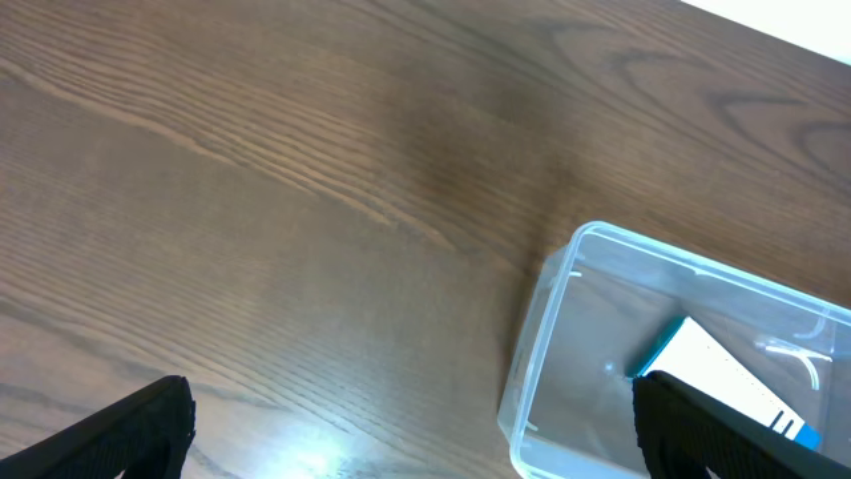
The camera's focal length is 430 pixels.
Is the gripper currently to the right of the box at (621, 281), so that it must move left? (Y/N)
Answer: N
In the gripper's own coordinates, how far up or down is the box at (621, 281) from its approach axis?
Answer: Down 5.5 in
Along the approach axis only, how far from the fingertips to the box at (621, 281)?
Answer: Around 10.9 in
